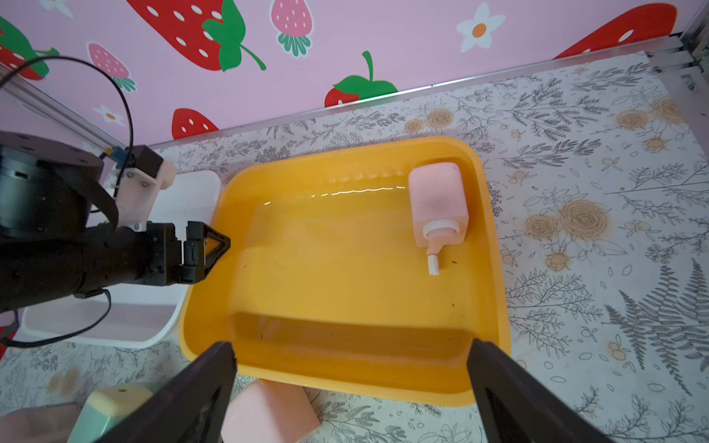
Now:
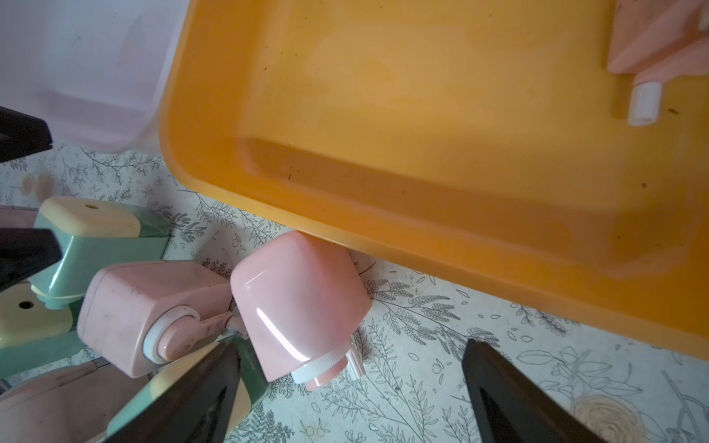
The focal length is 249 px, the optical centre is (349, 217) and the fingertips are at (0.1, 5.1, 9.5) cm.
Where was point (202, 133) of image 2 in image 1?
[204, 320]
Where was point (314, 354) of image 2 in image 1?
out of view
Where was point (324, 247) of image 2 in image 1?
[279, 387]
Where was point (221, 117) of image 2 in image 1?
[216, 305]
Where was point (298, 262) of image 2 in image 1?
[260, 399]
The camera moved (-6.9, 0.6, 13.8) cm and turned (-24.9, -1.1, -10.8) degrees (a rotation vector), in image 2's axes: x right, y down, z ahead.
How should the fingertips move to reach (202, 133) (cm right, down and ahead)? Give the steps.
Match in image 1: (204, 320)
Lens distortion: small, but non-square pixels can throw off triangulation
Depth: about 20.4 cm
Right of the camera: about -12.1 cm
Down from the camera: about -6.4 cm
From the fingertips = (right, down, depth) - fingertips = (-12.1, -6.4, 20.4) - (0.1, 5.1, 9.5) = (-12.2, -11.5, 10.9) cm
Between the fingers? no
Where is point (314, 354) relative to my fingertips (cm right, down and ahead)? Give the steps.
Match in image 1: out of view, so can't triangulate
Depth: about 12.6 cm
Right of the camera: about -1.8 cm
Down from the camera: about 6.5 cm
From the fingertips = (right, down, depth) - fingertips = (-1.8, 6.5, 12.6) - (0.1, 5.1, 9.5) = (-1.9, 1.4, 3.1) cm
Between the fingers? no
